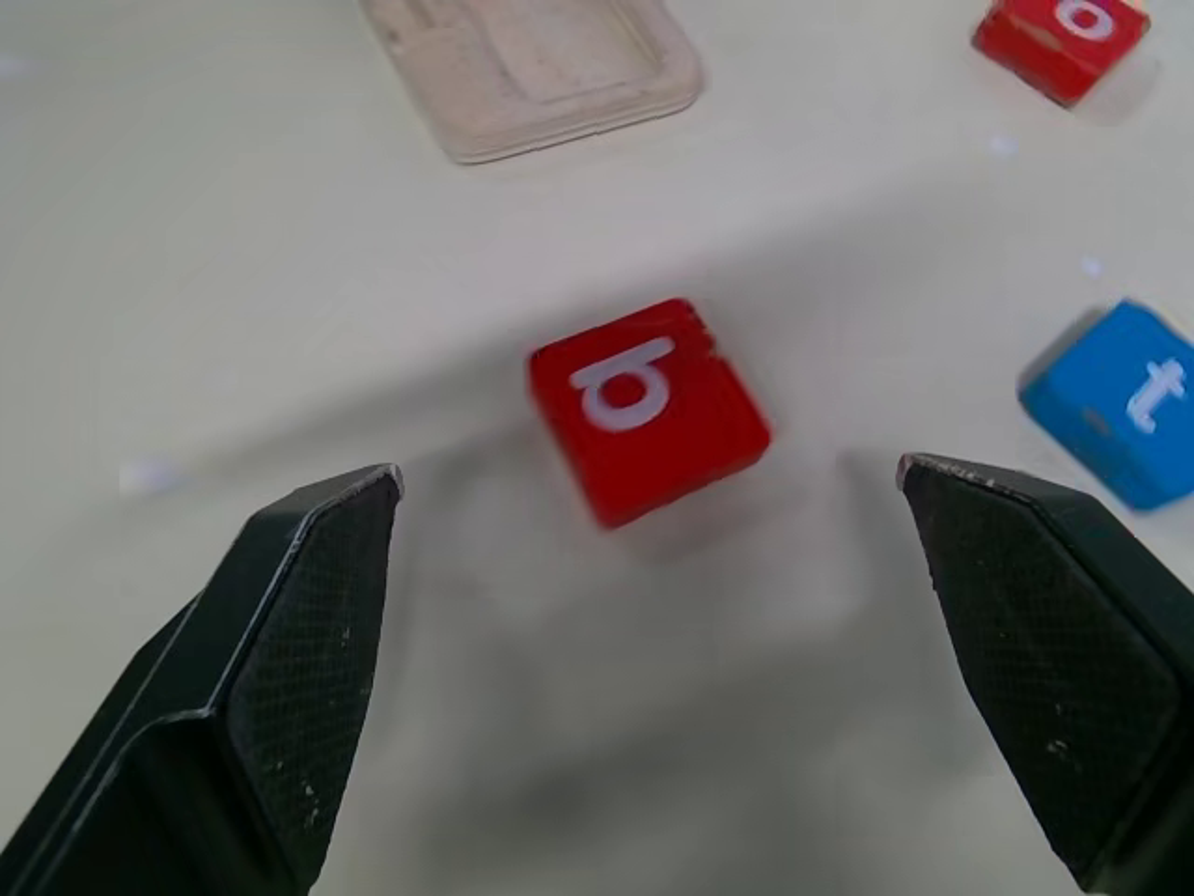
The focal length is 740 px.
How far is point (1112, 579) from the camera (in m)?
0.065
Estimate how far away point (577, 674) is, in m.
0.109
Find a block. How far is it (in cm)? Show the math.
Position in the image: (648, 409)
Edges: (606, 324), (690, 491)
Apparent span = √((690 − 606)² + (491 − 324)²) = 187 px
Physical span ≈ 3.2 cm
Distance from the camera = focal length × physical span ÷ apparent span = 740 × 3.2 ÷ 187 = 12.7 cm
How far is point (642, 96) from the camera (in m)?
0.164
